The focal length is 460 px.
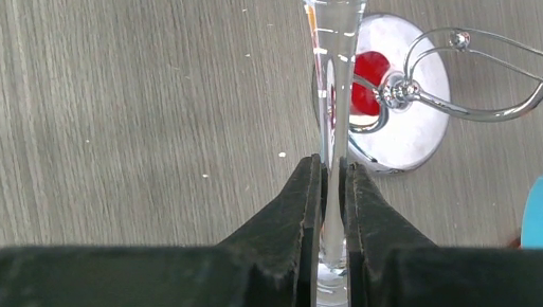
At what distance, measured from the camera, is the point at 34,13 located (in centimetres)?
29.2

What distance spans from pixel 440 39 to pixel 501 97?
0.110 m

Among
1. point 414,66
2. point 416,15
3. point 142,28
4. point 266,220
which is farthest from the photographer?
point 416,15

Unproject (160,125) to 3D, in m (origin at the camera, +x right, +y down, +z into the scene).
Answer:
(-0.073, -0.020, 0.324)

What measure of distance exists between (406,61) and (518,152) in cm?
21.1

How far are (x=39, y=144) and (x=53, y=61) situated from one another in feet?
0.165

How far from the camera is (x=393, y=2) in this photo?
41.4 cm

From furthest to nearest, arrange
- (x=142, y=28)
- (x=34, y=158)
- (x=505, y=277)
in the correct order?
(x=142, y=28) → (x=34, y=158) → (x=505, y=277)

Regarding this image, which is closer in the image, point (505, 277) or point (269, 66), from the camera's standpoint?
point (505, 277)

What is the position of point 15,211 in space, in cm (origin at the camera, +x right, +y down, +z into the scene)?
(-14.4, 3.2, 28.9)

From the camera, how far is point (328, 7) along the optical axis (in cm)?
10.6

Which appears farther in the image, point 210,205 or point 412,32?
point 412,32

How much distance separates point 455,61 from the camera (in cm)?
45.1

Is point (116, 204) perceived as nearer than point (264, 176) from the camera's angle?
Yes

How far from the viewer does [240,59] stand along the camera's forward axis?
0.348 meters

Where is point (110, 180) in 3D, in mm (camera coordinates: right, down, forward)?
(-100, 16, 310)

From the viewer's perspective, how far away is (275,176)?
0.360 metres

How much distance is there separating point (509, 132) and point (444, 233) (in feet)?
0.496

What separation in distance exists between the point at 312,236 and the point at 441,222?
38.6 centimetres

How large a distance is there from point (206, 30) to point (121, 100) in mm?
78

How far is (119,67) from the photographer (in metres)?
0.312

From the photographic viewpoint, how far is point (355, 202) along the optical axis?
104 millimetres

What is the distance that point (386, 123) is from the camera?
0.384 m
